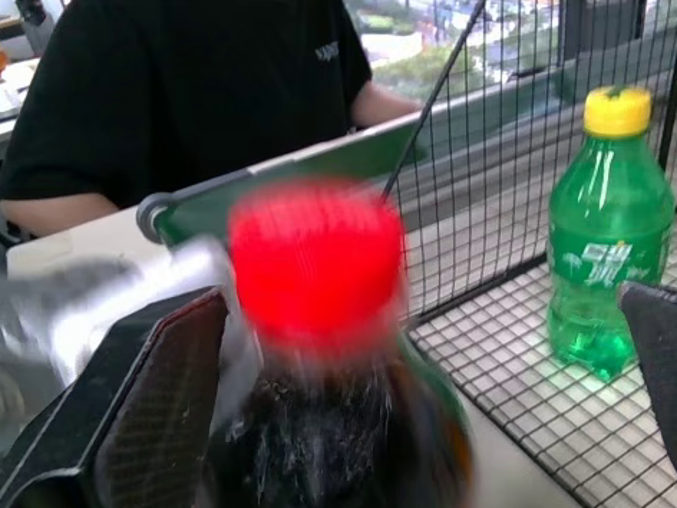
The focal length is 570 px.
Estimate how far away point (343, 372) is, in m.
0.101
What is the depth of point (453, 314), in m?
0.382
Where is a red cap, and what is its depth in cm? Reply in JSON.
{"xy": [314, 244], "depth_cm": 9.2}
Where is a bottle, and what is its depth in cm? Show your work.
Position in the image: (613, 203)
Edges: (550, 225), (667, 239)
Apparent size = √((667 − 550)² + (239 − 225)²) = 118 px
Physical size ≈ 5.3 cm
Distance = focal length × physical size ÷ apparent size = 570 × 5.3 ÷ 118 = 25.6 cm
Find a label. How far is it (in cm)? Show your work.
Position in the image: (584, 260)
Edges: (549, 256), (665, 259)
Apparent size = √((665 − 549)² + (259 − 256)²) = 116 px
Physical size ≈ 5.4 cm
Distance = focal length × physical size ÷ apparent size = 570 × 5.4 ÷ 116 = 26.5 cm
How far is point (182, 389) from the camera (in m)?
0.077
